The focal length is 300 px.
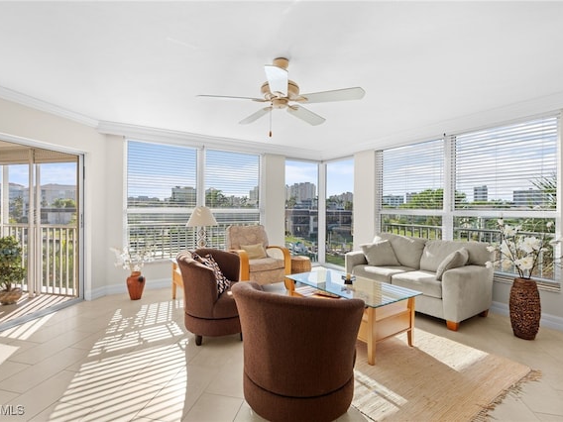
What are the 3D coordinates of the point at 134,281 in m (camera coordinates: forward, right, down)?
(4.03, -2.04, 0.98)

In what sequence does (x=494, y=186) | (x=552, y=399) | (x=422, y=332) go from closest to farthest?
(x=552, y=399), (x=422, y=332), (x=494, y=186)

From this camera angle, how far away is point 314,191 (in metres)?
6.65

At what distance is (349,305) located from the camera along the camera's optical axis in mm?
1604

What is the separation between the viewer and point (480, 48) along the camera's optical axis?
2.26m

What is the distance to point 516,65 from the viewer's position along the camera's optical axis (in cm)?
257

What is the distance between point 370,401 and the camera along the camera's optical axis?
6.71ft

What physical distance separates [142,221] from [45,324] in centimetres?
185

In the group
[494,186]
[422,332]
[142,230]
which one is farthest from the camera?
[142,230]

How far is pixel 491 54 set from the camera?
2.37 meters

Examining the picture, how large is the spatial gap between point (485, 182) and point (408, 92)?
1.87 m

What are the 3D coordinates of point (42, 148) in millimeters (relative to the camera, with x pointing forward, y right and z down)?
(3565, -2954, -775)

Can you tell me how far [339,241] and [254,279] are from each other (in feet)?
8.51

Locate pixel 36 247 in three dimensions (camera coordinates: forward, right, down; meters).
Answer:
(3.54, -3.01, 0.44)

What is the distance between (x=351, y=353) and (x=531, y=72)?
9.54 ft

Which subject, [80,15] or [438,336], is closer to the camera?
[80,15]

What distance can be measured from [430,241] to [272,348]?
3.36 m

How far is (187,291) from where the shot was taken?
2.84 metres

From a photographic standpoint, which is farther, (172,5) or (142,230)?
(142,230)

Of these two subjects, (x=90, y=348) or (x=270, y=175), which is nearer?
(x=90, y=348)

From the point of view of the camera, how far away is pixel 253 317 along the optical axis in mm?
1716

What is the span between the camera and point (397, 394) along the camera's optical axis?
83.8 inches

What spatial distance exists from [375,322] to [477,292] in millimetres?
1606
